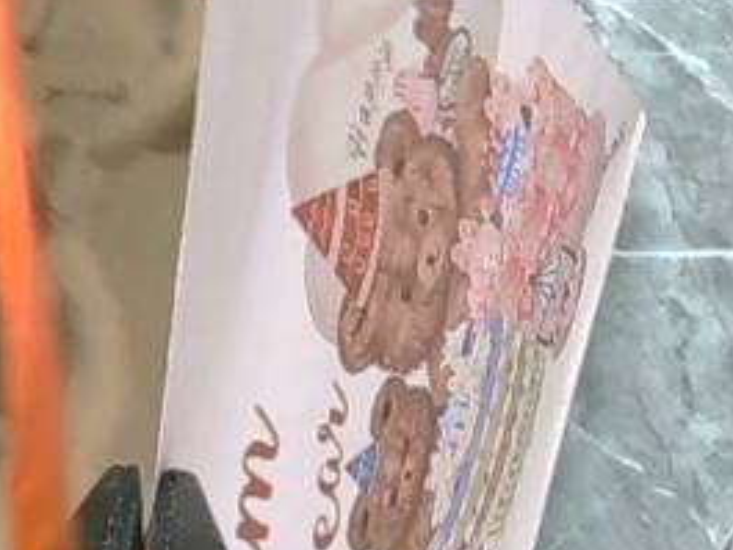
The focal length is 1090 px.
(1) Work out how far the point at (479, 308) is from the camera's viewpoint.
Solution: 0.247m or so.
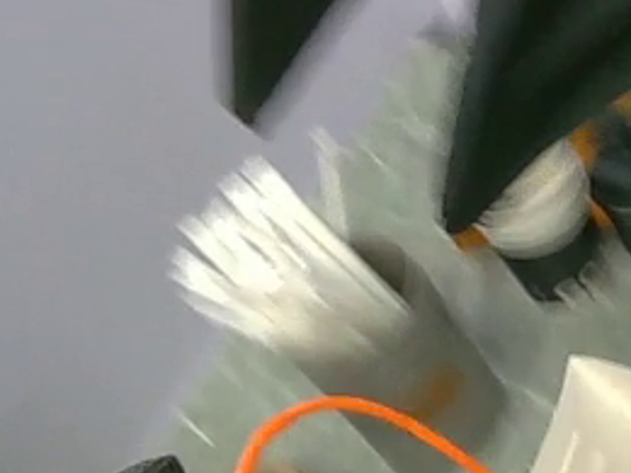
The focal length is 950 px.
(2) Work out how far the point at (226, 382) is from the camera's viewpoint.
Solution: 0.858m or so.
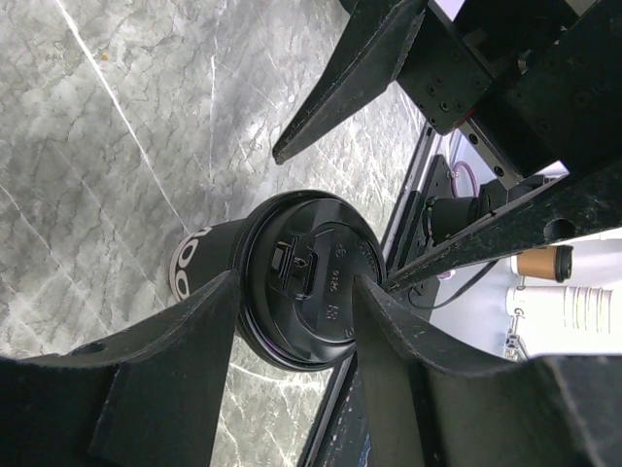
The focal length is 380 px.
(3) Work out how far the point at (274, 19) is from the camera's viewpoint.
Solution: 0.321m or so.
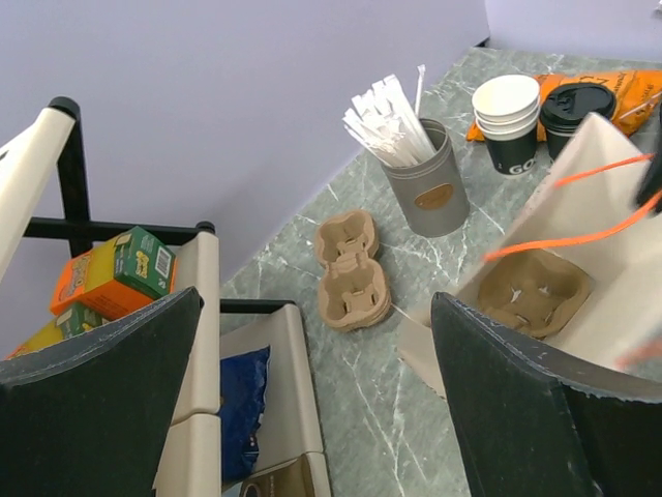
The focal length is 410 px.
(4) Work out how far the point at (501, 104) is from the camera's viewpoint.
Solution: 0.565m or so.
